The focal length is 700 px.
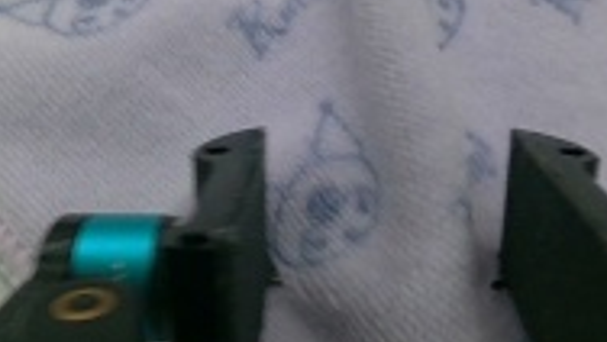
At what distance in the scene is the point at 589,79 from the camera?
0.14 metres

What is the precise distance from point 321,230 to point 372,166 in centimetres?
1.7

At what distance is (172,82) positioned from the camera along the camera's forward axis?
0.407 ft

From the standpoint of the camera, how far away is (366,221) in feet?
0.35

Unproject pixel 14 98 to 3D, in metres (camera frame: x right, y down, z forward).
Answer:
(-0.046, -0.012, 0.113)

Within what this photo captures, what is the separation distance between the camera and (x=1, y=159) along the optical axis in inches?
4.07

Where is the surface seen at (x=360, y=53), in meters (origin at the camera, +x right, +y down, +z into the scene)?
(0.011, -0.022, 0.129)

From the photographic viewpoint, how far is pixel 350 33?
13.5cm

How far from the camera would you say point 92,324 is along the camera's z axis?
6.5 centimetres

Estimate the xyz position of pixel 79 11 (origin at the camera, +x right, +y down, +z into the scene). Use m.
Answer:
(-0.042, -0.030, 0.132)

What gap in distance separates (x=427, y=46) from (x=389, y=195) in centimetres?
3.4

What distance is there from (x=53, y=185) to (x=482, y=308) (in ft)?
0.21

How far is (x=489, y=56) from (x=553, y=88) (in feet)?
0.05

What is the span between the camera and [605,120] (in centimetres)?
13.3

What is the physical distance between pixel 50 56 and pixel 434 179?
6.9 centimetres

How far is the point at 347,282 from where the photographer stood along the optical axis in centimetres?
10.0

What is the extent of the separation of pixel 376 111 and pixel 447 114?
0.01 m

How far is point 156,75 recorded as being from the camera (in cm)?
12.4
